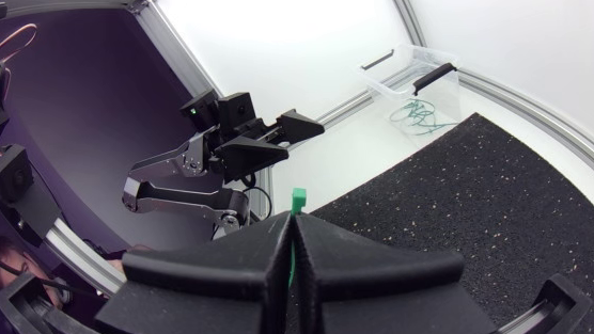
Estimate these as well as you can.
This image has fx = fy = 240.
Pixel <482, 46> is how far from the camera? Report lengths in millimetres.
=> About 442 millimetres from the camera.
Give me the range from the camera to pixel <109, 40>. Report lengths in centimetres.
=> Roughly 153.4 centimetres.
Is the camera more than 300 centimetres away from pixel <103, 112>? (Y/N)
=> N.
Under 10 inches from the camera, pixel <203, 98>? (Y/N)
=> N.
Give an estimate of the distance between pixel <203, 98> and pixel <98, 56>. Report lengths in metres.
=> Around 2.019 metres, point to point.
